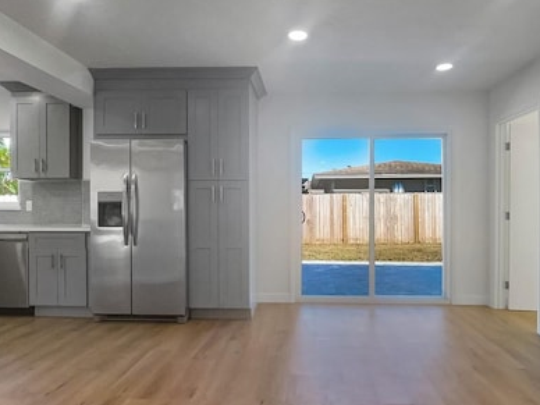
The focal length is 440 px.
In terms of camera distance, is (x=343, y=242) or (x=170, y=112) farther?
(x=343, y=242)

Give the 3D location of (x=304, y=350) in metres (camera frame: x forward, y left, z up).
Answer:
(3.39, -0.27, -1.16)

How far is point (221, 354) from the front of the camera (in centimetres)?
332

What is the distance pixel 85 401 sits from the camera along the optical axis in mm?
2455

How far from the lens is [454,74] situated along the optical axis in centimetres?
458

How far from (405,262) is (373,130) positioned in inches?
83.0

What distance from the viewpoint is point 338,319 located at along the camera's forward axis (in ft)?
14.5

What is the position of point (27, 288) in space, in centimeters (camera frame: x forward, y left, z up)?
(465, 252, -91)

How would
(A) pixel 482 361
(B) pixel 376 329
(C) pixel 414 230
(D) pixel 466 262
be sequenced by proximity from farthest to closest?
1. (C) pixel 414 230
2. (D) pixel 466 262
3. (B) pixel 376 329
4. (A) pixel 482 361

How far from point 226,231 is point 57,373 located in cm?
208

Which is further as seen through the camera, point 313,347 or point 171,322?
point 171,322

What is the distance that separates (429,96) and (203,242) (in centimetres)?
316

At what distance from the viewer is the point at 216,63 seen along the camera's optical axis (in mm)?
4389

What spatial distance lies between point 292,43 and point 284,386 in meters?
2.72

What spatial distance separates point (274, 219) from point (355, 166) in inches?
50.2

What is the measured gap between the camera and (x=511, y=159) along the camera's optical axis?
15.9 ft

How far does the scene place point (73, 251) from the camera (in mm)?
4655

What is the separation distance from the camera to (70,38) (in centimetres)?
376

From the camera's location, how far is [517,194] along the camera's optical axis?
4.81 metres

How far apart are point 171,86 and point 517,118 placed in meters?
3.60

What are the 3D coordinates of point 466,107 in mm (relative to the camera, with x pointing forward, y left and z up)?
(5247, -2327, 1102)

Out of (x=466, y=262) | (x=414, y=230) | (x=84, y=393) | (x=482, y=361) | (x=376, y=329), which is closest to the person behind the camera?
(x=84, y=393)
